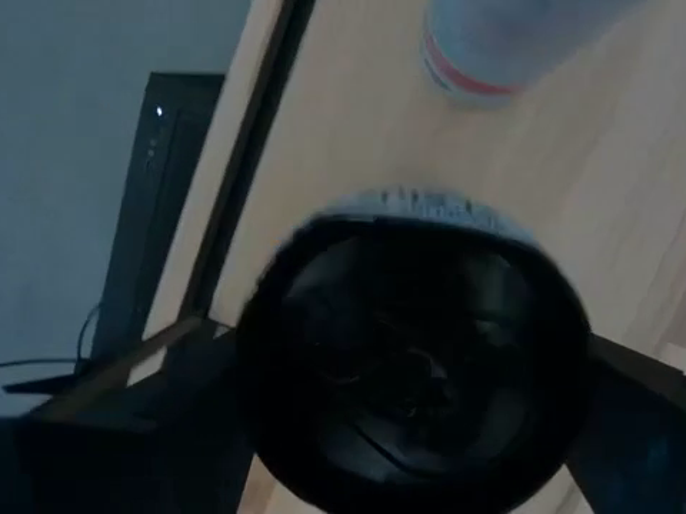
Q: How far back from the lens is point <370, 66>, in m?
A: 0.211 m
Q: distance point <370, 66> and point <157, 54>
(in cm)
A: 104.6 cm
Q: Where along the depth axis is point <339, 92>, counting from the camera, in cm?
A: 21.4 cm
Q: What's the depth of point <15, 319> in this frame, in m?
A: 1.233 m
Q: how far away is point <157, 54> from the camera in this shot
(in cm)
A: 108.6 cm
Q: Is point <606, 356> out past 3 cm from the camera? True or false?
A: true
